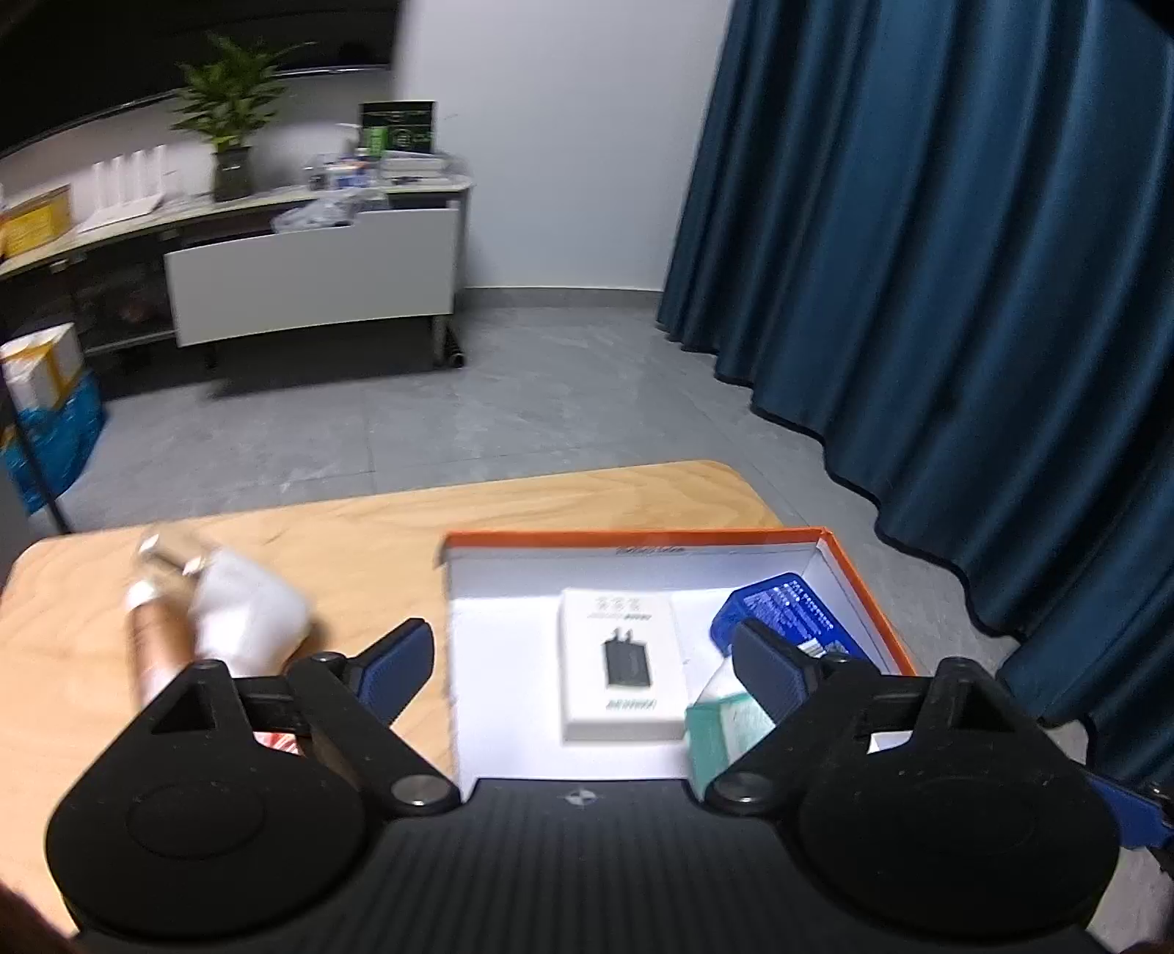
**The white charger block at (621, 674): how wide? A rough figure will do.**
6 cm

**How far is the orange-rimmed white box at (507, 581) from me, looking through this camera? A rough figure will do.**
30 cm

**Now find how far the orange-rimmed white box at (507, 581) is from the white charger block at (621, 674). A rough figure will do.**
9 cm

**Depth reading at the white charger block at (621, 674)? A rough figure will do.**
25 cm

